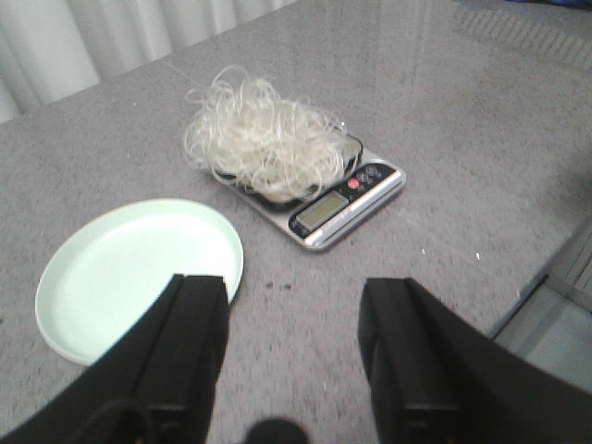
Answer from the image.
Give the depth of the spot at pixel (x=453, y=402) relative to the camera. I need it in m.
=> 0.078 meters
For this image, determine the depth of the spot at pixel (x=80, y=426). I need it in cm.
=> 6.5 centimeters
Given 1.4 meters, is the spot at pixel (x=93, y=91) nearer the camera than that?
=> yes
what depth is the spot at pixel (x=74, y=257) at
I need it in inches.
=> 17.5 inches
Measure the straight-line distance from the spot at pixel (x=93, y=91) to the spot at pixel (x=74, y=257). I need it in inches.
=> 13.6 inches
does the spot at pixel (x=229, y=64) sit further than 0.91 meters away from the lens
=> no
